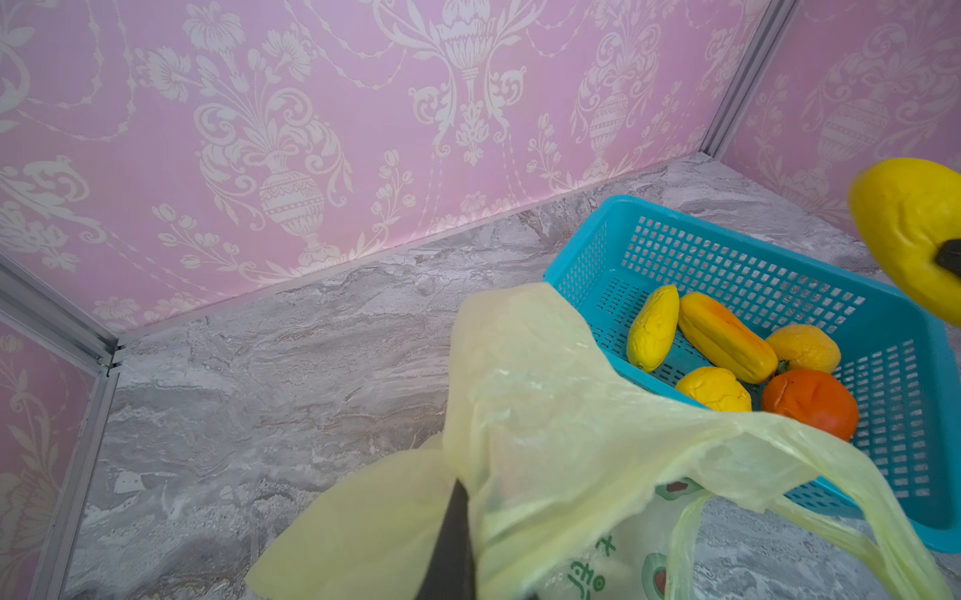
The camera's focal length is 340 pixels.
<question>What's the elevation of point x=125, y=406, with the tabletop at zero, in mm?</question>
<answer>0</answer>
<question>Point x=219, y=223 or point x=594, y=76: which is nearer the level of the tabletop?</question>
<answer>point x=219, y=223</answer>
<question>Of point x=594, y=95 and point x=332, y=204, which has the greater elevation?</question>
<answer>point x=594, y=95</answer>
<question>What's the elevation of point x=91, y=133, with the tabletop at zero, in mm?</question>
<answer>233</answer>
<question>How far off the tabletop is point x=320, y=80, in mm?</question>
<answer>244</answer>
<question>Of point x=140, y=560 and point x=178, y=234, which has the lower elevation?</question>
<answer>point x=140, y=560</answer>
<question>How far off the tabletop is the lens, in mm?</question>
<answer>386</answer>
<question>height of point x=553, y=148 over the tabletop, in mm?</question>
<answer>86</answer>
